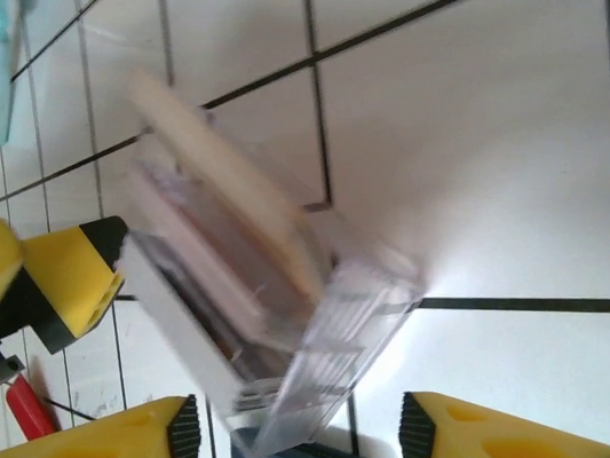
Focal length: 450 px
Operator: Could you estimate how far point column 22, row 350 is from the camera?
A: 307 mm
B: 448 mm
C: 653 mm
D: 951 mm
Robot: B
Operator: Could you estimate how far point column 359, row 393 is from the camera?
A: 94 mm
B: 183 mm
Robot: B
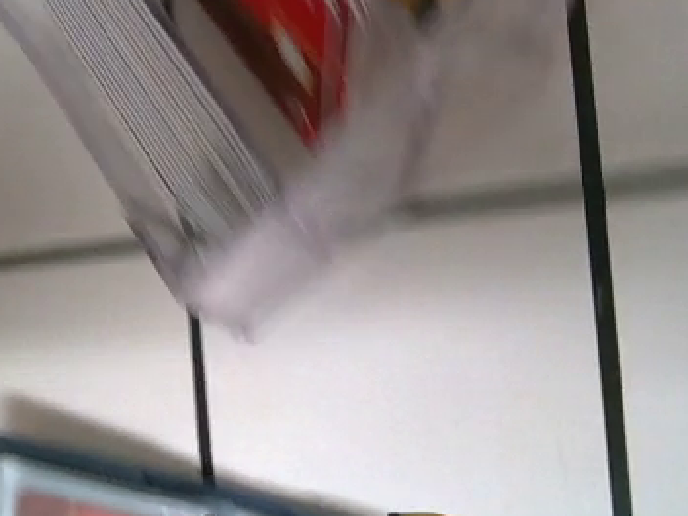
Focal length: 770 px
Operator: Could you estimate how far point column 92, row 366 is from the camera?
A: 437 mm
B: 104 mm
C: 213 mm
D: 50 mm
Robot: C
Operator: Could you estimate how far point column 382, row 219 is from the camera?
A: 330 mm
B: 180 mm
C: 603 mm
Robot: B
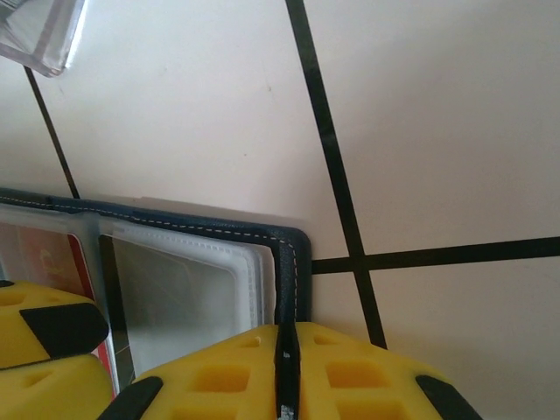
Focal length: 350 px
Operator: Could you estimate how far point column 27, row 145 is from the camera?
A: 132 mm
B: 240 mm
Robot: A
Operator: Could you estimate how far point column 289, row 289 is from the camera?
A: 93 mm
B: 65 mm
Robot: A
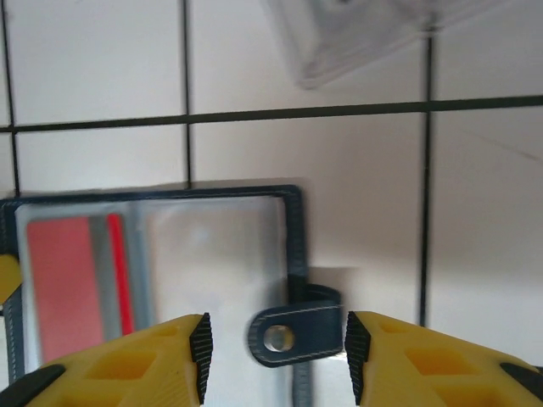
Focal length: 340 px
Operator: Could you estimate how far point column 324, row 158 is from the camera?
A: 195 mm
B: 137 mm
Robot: B
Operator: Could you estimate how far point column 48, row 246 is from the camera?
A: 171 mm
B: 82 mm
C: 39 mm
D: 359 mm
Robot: A
